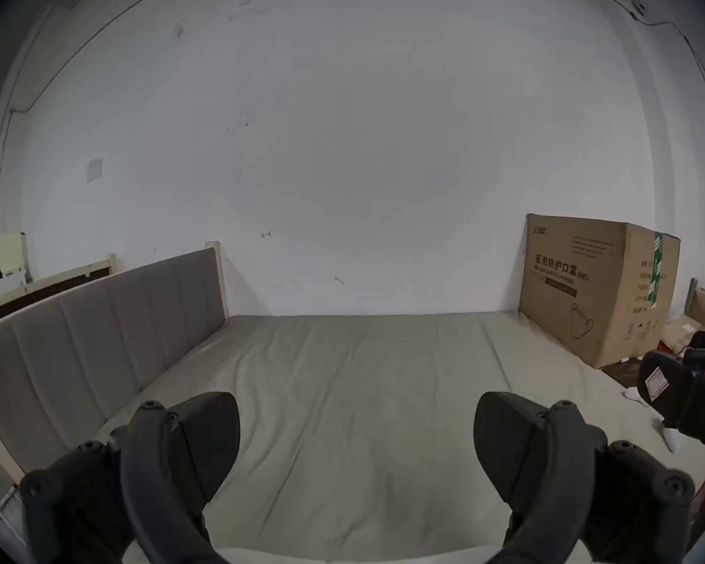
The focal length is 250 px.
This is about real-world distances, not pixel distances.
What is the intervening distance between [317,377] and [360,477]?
0.35 m

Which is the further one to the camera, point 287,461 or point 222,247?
point 222,247

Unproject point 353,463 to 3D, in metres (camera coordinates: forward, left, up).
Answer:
(0.406, -0.001, -0.349)

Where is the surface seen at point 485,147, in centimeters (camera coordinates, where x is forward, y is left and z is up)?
(94.8, -60.5, 61.7)

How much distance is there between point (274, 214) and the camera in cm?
108.4

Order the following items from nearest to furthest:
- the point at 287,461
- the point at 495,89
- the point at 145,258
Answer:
the point at 287,461 < the point at 495,89 < the point at 145,258

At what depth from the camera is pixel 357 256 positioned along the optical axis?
1.11 m

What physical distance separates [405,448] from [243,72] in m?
1.60

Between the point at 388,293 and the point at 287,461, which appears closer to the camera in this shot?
the point at 287,461

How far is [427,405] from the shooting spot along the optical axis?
0.56 m

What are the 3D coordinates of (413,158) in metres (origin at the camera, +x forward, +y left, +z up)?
(0.989, -0.263, 0.536)

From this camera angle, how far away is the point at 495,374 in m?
0.65

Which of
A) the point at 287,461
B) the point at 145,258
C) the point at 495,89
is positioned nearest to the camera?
the point at 287,461

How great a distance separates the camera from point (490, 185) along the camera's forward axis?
39.09 inches

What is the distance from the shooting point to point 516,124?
89.6cm

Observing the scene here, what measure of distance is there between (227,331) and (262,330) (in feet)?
0.53

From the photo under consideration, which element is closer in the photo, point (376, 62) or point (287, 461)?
point (287, 461)

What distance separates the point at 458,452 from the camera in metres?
0.41

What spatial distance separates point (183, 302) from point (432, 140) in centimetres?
121.9

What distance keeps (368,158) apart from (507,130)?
2.289ft

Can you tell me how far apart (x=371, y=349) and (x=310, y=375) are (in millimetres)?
240

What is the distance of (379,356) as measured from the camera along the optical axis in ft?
2.63

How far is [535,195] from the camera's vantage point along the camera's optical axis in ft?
3.22
